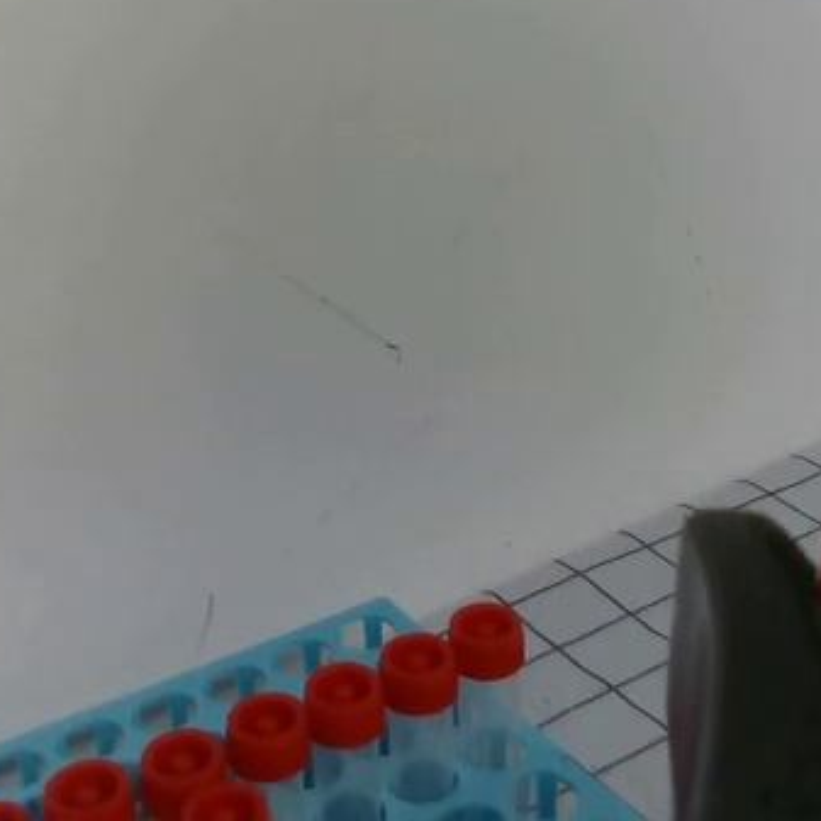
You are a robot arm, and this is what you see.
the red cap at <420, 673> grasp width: 27 millimetres.
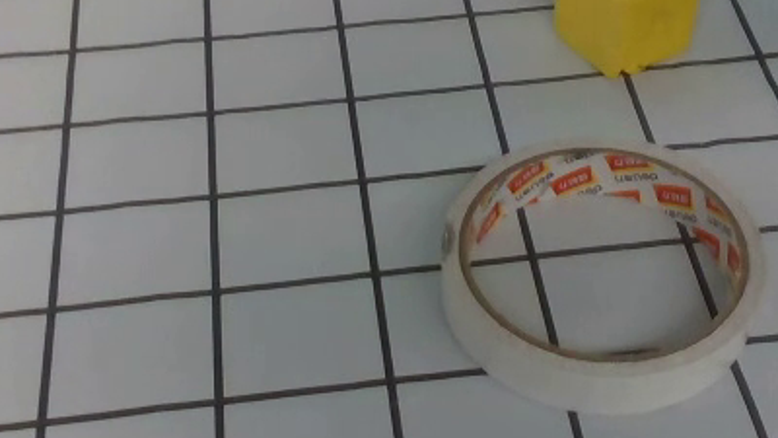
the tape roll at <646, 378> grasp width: 94 millimetres.
